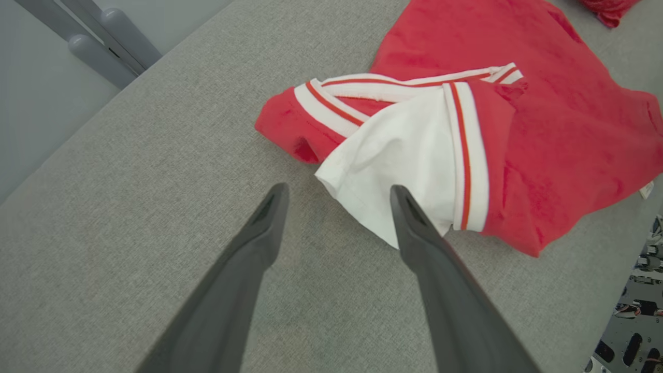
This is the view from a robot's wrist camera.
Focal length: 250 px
Between pixel (594, 114) and pixel (76, 224), the one closer to the camera is pixel (76, 224).
Measured from the camera, pixel (221, 73) is 237 mm away.
The camera sees pixel (522, 20) at a depth of 253 mm.
From where the picture was taken, pixel (398, 209) is about 92 mm away.
The direct distance between pixel (76, 224) and pixel (594, 114) works out to 472 mm.
The camera sees pixel (573, 133) at a depth of 217 mm.
